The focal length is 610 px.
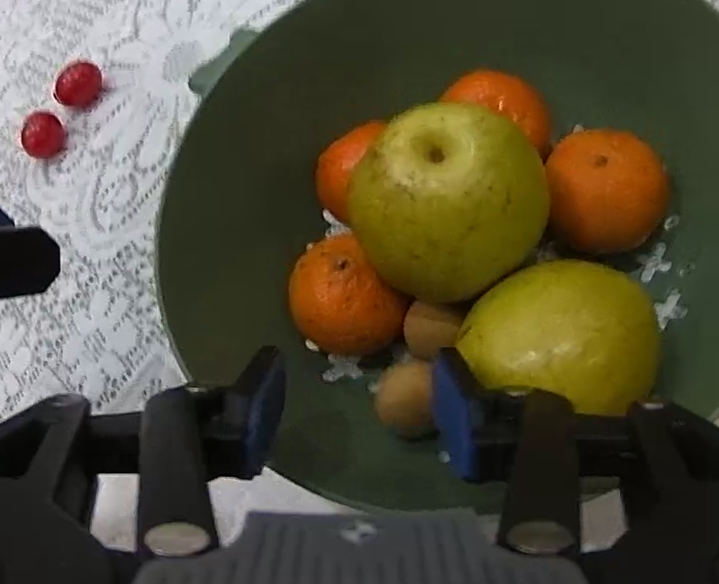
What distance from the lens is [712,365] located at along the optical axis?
5.88 inches

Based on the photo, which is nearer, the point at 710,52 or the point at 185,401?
the point at 185,401

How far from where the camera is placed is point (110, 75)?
0.376 metres

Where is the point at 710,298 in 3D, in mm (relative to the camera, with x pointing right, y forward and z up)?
(116, 182, -5)

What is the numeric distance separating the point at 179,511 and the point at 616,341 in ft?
0.431

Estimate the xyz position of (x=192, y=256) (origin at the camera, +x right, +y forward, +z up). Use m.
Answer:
(-0.056, 0.201, 0.011)

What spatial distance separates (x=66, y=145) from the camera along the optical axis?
36.3cm

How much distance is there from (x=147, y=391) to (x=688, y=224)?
0.784 ft

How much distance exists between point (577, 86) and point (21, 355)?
310mm

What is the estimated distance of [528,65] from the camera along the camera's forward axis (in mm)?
232

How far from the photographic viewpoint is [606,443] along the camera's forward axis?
0.087 m

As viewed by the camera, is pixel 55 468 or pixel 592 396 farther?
pixel 592 396

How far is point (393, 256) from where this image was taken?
186 millimetres

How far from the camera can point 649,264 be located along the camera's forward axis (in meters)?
0.218

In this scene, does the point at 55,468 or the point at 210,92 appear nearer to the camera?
the point at 55,468

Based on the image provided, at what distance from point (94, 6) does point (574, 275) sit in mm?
436

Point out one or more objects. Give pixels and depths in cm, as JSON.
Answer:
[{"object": "green plastic colander bowl", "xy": [659, 31], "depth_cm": 18.2}]

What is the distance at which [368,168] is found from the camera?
0.597 ft
